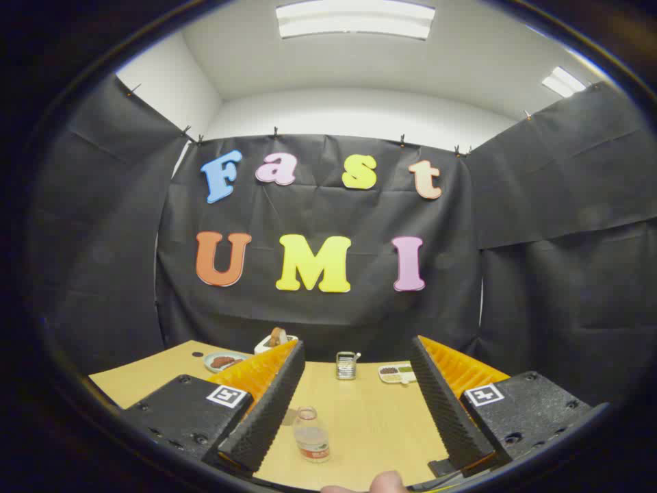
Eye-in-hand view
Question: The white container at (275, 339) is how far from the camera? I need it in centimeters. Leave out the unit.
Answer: 69.9

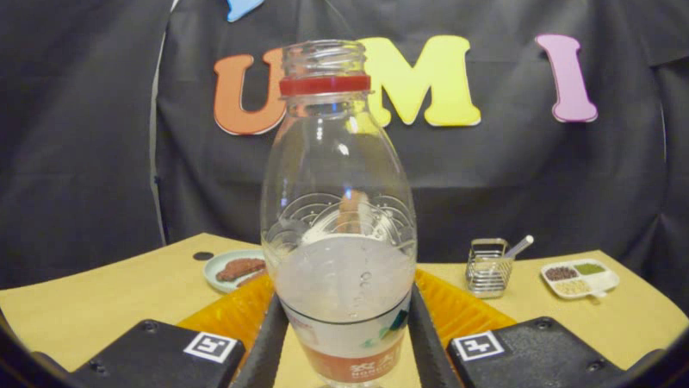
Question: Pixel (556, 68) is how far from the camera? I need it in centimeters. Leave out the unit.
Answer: 51.9

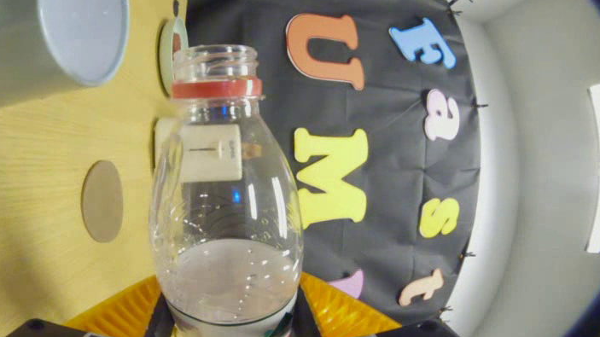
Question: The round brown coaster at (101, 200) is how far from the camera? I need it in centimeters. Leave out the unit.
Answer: 30.0

